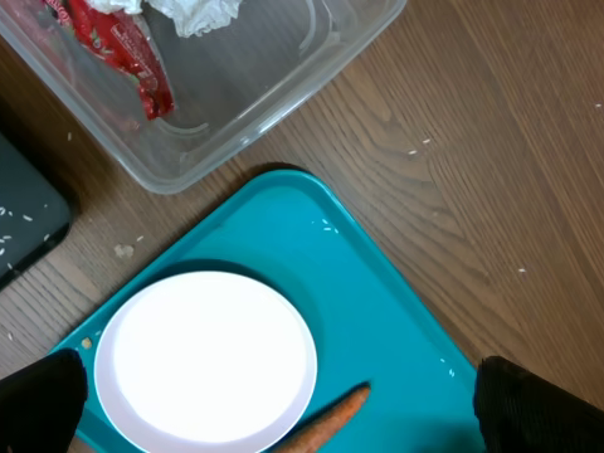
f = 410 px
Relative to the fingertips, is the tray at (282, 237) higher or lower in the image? higher
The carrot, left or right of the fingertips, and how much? 0.039 m right
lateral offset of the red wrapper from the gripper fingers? 0.111 m left
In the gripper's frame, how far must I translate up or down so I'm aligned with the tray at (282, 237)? 0.088 m down
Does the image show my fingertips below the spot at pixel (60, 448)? no
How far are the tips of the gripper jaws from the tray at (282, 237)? roughly 0.254 m
